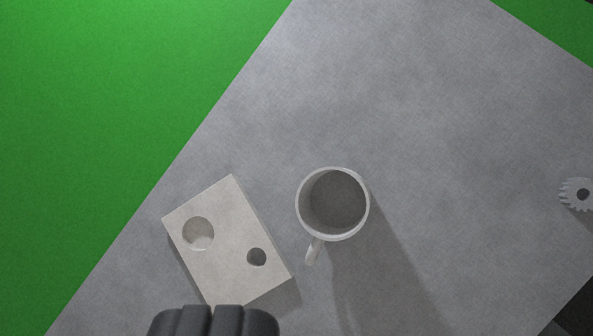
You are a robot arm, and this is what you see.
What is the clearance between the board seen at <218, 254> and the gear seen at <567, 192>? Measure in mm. 294
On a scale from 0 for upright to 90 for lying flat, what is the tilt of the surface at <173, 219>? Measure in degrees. 90
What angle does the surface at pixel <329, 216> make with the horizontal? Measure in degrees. 0
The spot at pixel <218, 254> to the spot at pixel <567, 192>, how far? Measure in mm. 377
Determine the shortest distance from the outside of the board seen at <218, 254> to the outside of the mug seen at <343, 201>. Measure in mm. 37
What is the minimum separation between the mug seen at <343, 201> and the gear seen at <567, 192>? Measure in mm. 191
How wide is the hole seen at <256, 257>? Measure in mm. 24
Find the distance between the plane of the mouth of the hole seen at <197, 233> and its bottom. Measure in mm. 12
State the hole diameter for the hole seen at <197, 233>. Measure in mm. 41
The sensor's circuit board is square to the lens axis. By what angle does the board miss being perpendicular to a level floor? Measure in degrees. 79
